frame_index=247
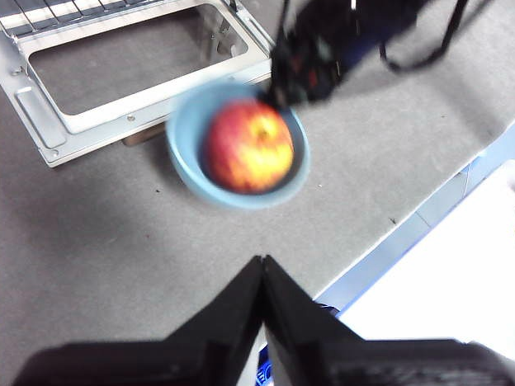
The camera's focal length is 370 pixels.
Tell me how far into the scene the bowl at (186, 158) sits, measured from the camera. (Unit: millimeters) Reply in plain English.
Roughly 317 millimeters from the viewpoint.
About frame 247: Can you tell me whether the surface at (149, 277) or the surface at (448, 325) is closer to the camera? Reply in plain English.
The surface at (149, 277) is in front.
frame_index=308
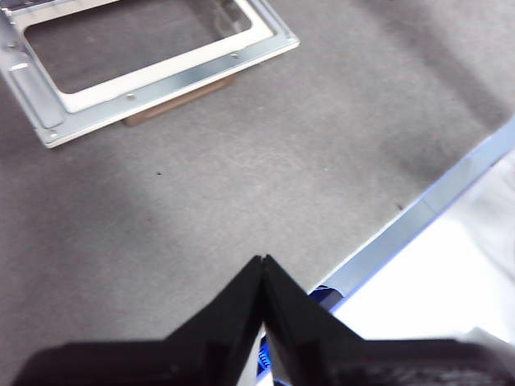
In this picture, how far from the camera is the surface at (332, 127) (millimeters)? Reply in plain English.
It's about 456 millimeters away.
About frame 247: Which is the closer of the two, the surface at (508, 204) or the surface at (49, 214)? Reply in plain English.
The surface at (49, 214) is the nearer one.
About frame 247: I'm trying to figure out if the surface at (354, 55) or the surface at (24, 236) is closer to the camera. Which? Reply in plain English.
Looks like the surface at (354, 55).
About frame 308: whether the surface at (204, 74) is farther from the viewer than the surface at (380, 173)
No.
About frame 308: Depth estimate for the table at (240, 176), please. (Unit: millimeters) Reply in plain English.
It's roughly 401 millimeters from the lens.
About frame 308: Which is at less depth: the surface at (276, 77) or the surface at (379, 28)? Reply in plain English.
The surface at (276, 77), it seems.
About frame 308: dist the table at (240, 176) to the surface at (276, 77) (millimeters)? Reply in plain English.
Roughly 144 millimeters in a straight line.
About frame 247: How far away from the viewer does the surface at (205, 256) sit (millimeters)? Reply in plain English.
It's about 374 millimeters away.
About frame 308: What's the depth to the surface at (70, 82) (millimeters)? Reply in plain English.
It's about 392 millimeters away.
